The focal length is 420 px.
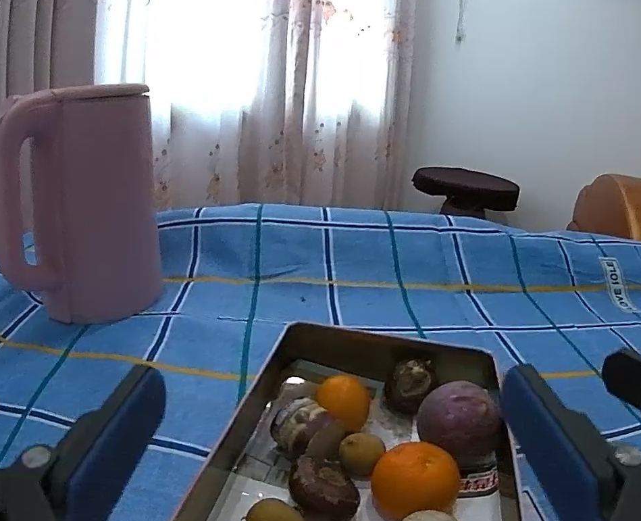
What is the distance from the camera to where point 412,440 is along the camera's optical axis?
0.801 ft

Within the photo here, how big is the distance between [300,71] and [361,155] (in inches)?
30.20

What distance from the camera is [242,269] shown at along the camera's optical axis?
17.70 inches

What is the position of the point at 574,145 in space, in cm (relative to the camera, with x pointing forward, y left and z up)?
(211.4, -155.5, 69.9)

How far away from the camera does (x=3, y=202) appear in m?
0.242

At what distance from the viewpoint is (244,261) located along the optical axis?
45.4 centimetres

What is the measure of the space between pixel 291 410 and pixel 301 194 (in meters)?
1.582

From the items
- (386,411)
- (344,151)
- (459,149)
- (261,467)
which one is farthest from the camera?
(459,149)

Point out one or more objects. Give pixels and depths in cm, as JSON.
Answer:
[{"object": "pink kettle", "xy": [87, 201], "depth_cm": 31.1}, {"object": "rectangular metal tin", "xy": [222, 459], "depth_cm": 19.0}, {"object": "purple passion fruit", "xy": [458, 422], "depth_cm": 20.4}]

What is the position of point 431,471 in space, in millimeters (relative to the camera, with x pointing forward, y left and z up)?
(180, -54, -105)

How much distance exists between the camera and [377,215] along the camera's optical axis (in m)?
0.499

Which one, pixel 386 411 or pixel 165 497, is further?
pixel 386 411

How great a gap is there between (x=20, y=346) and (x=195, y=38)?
1075 mm

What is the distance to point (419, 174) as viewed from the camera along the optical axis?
2140 mm

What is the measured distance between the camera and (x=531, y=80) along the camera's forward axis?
212.9 centimetres

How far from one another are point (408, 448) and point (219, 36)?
1.278 m

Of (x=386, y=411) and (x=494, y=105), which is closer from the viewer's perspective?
(x=386, y=411)

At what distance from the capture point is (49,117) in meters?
0.264
